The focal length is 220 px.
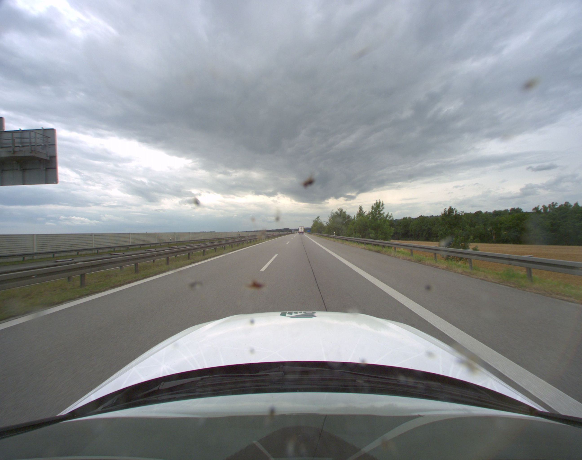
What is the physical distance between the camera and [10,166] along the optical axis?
14.4m

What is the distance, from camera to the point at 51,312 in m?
4.19

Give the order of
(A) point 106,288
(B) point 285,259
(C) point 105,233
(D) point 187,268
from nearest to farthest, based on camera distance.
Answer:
(A) point 106,288 → (D) point 187,268 → (B) point 285,259 → (C) point 105,233

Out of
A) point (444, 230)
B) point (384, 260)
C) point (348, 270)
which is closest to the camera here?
point (348, 270)

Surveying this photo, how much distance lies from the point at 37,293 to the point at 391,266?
1102 centimetres

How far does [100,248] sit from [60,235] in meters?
3.29

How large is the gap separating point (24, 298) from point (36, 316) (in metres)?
1.89

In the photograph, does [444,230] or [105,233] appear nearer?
[444,230]

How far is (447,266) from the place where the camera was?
8.37m

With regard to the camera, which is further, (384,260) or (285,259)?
(285,259)

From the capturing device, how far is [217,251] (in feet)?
54.6

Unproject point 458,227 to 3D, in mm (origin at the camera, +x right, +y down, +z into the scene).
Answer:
(14142, -66, 18808)

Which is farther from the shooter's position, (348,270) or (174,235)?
(174,235)

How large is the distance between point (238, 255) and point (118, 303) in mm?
9314

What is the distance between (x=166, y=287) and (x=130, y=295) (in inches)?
30.8

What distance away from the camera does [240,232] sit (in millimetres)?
76048

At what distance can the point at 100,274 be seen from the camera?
8.23 m

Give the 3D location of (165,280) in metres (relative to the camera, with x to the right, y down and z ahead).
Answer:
(-4.18, 1.64, 7.01)

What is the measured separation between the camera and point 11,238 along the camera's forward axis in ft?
55.2

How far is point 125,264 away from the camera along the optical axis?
725 cm

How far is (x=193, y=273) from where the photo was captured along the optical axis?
790 cm

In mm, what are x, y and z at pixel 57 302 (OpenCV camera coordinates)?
(-5258, 1609, 4813)

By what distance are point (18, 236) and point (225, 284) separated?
74.5 ft
